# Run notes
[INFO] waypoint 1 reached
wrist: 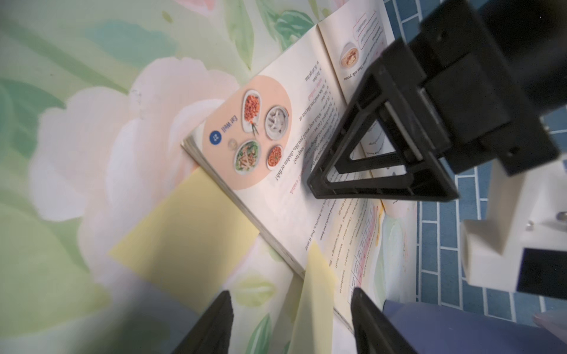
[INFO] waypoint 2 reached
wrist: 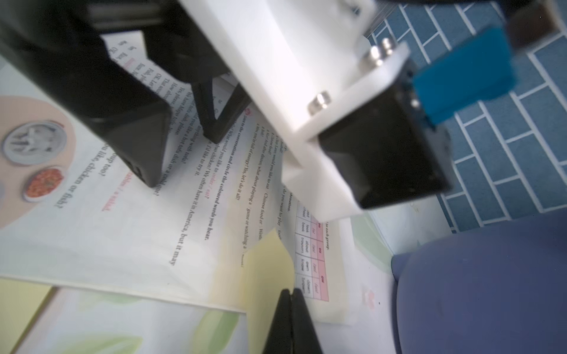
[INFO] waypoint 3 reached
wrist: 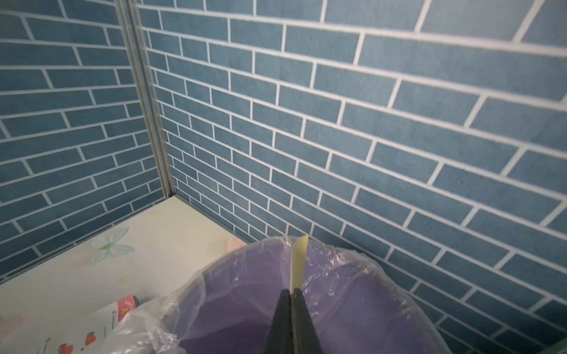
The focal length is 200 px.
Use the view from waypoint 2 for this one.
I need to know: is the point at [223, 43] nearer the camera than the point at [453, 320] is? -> Yep
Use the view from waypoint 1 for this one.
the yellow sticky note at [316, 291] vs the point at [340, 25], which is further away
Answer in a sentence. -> It's the point at [340, 25].
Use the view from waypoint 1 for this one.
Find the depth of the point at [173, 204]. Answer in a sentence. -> That's 9.5 cm.
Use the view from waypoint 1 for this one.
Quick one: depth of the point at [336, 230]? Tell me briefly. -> Somewhere near 19.6 cm.
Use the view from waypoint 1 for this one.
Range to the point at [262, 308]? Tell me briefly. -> Maybe 13.0 cm.
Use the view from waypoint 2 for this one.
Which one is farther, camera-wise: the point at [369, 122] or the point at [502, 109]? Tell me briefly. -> Probably the point at [502, 109].
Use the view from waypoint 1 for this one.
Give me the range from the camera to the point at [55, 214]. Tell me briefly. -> Approximately 6.8 cm.
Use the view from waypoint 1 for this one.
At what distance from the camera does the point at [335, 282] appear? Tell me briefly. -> Estimated at 18.7 cm.
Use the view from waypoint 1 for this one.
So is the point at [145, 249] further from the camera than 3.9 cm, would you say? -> Yep
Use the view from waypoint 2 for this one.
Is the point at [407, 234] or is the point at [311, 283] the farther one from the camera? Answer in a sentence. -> I'd go with the point at [407, 234].
